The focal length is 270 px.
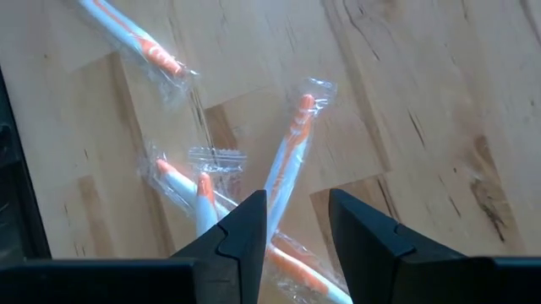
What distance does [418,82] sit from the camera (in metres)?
0.132

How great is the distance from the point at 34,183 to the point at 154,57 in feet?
0.407

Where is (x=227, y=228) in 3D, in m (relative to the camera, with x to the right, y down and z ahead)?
(-0.012, 0.020, 0.071)

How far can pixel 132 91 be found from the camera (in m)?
0.168

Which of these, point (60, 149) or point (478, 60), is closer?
point (478, 60)

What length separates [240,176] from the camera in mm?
152

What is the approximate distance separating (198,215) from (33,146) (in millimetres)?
133

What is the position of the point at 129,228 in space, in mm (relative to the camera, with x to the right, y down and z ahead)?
(-91, 48, 168)

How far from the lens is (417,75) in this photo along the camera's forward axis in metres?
0.133

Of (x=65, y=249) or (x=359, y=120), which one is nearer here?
(x=359, y=120)

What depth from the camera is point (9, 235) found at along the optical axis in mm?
189

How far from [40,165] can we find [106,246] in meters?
0.074

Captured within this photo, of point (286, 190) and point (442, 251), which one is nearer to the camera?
point (442, 251)

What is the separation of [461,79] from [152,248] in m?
0.191

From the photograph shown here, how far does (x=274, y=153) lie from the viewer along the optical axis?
0.148 meters

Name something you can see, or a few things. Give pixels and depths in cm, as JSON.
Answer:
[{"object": "orange-accented toothbrush", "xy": [288, 165], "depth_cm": 14.5}]

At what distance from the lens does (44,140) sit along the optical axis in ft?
0.601

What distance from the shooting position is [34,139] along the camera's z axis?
0.608 ft
